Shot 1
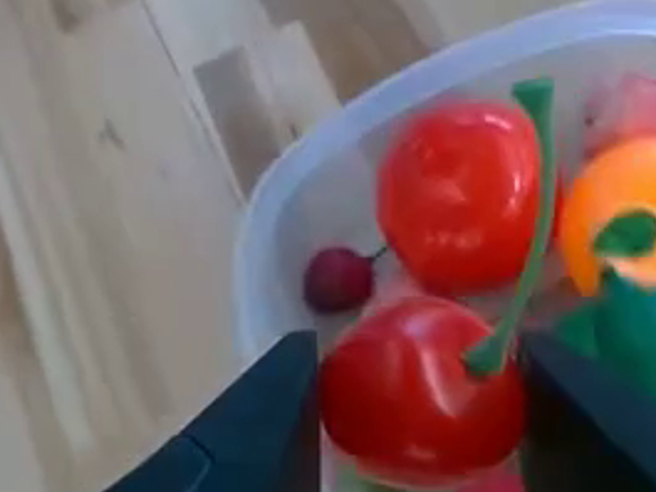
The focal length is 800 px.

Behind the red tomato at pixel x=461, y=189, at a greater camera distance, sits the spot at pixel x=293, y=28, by 0.073 metres.
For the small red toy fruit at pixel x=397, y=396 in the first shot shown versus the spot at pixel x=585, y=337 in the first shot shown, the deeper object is the spot at pixel x=585, y=337 in the first shot shown.
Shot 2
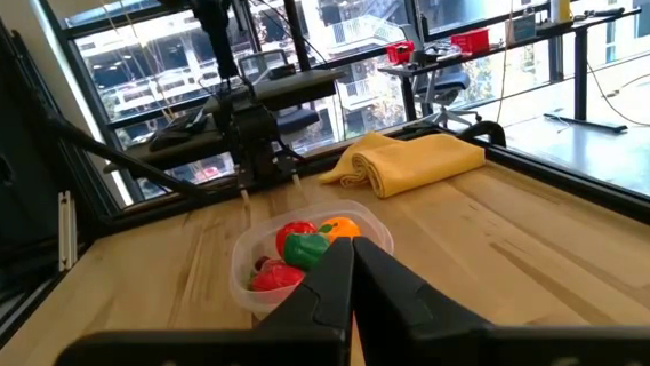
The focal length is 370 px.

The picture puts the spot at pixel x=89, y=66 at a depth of 3.302 metres.
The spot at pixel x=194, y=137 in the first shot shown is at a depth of 0.290 metres.
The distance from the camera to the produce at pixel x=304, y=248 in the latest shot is 0.369 metres.
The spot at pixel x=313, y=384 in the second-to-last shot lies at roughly 0.090 metres from the camera.
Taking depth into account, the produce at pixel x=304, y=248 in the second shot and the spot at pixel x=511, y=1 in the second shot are 4.142 metres apart.
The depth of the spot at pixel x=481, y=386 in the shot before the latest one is 0.097 metres.
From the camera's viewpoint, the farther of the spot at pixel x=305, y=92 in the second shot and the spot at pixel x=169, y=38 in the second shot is the spot at pixel x=169, y=38 in the second shot.
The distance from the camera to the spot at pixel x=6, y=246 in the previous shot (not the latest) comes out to 0.294 metres.
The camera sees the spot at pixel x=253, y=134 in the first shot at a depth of 0.286 metres.
